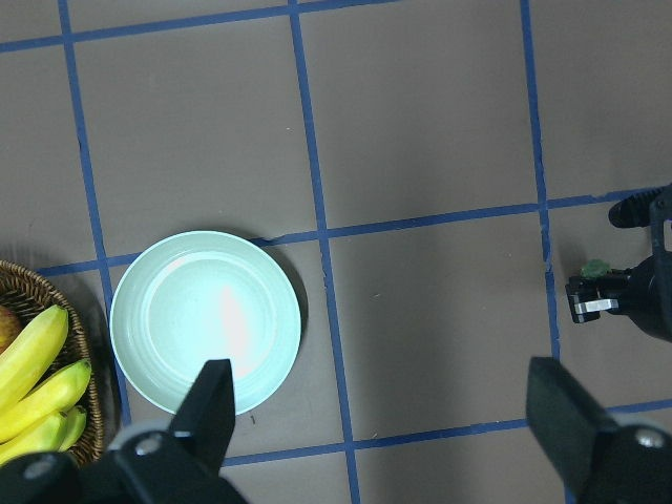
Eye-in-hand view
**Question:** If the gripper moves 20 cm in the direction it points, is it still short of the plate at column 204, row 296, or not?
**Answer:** yes

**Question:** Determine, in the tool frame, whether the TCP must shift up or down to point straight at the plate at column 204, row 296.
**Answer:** down

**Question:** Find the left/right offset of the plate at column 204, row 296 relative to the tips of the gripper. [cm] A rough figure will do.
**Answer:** left: 17 cm

